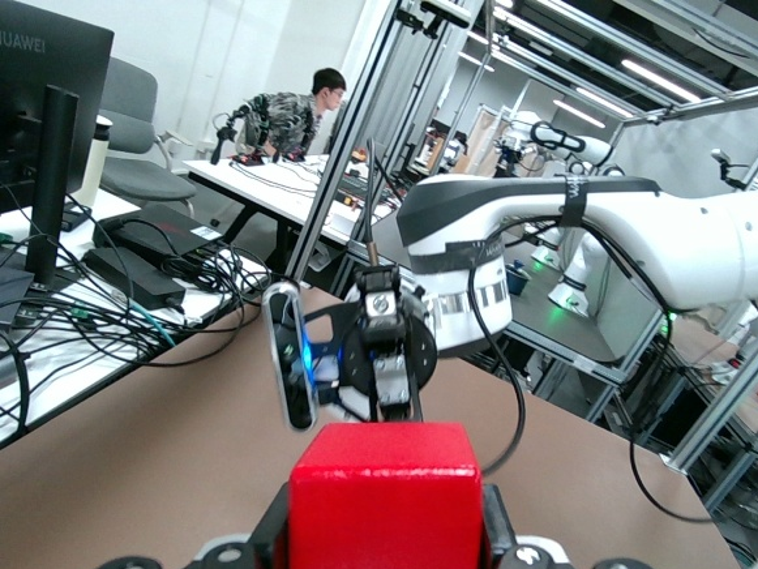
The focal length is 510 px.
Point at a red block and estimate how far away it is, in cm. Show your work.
Pixel: (384, 495)
Edge pixels: (290, 524), (482, 524)
Apparent span = 482 - 290 = 192 px
Actual span ≈ 4.8 cm
Depth = focal length * actual span / apparent span = 510 * 4.8 / 192 = 12.8 cm
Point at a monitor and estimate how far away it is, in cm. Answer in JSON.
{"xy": [54, 55], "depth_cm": 83.6}
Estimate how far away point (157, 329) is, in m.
0.906
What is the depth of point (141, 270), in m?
1.027
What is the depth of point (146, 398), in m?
0.746
